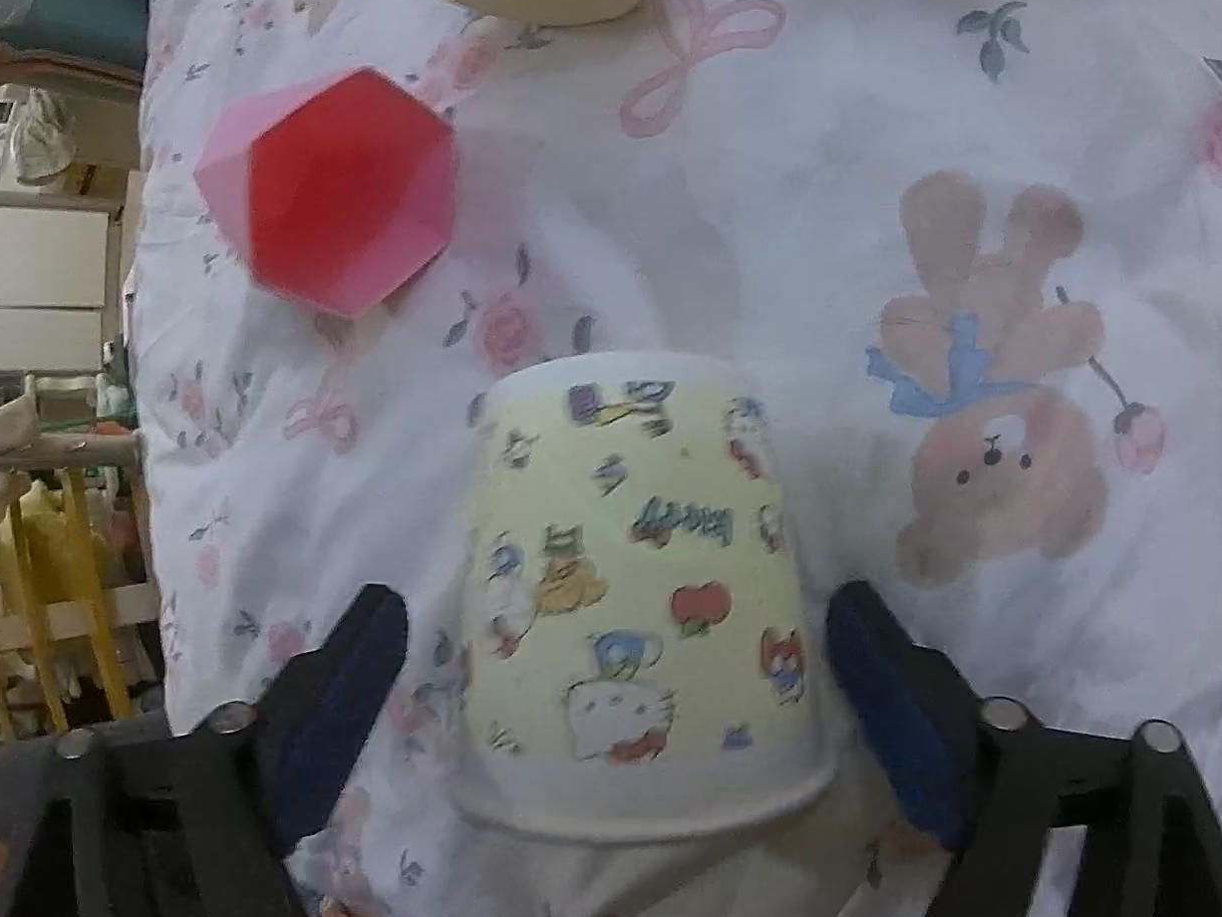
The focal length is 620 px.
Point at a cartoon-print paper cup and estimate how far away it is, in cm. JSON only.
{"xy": [643, 652], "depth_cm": 8.0}
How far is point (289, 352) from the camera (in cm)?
20.8
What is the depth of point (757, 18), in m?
0.12
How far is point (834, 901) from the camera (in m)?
0.10
